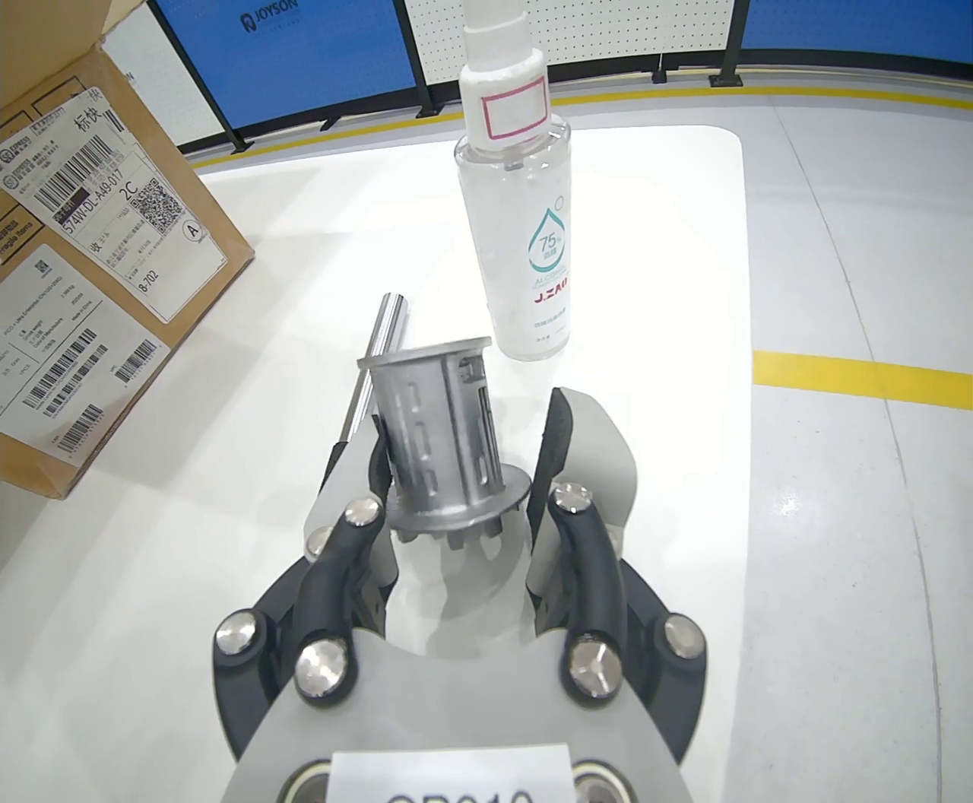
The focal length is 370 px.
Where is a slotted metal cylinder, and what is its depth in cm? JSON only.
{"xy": [441, 433], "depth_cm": 10.3}
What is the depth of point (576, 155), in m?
0.277
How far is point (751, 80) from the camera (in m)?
1.446
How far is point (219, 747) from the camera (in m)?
0.131
